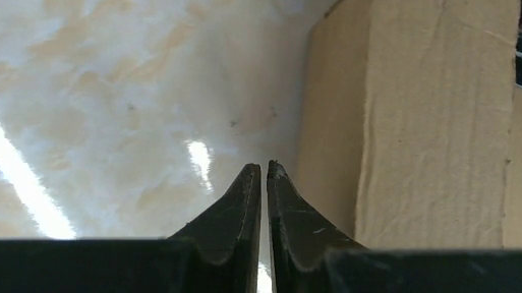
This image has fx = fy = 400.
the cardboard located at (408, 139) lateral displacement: right: 46 millimeters
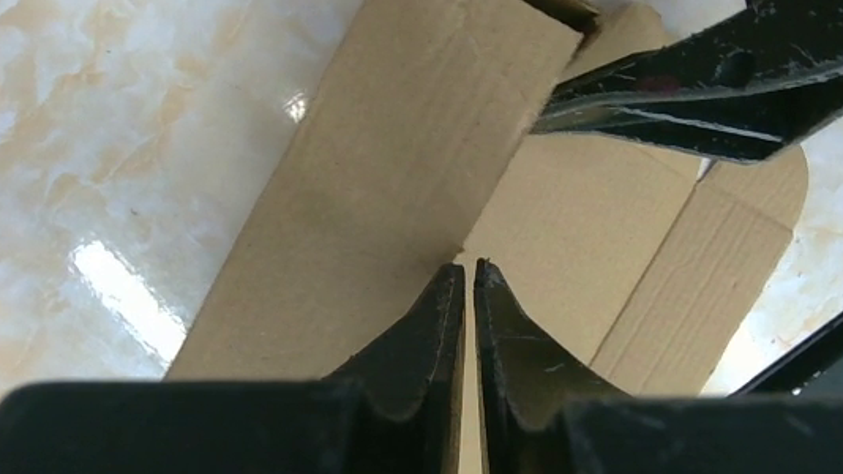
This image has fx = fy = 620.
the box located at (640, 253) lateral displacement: right: 75 millimeters
